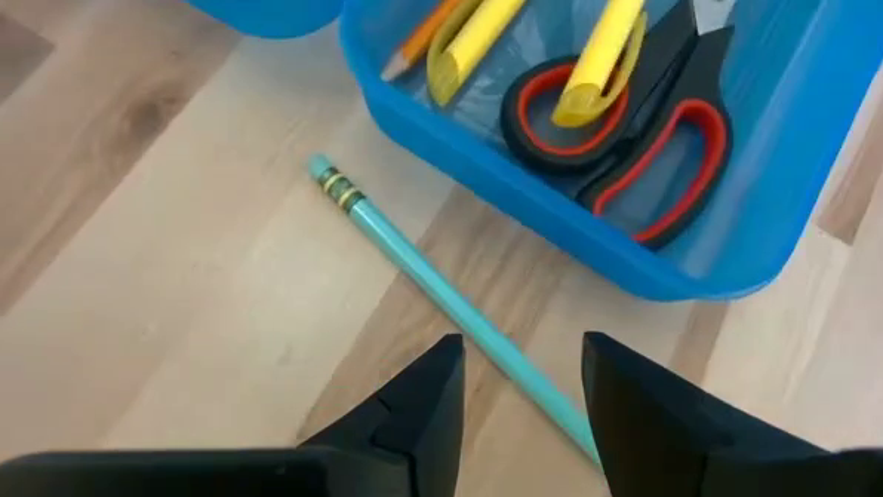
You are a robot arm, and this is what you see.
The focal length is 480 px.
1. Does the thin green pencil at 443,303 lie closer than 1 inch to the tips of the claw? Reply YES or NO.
NO
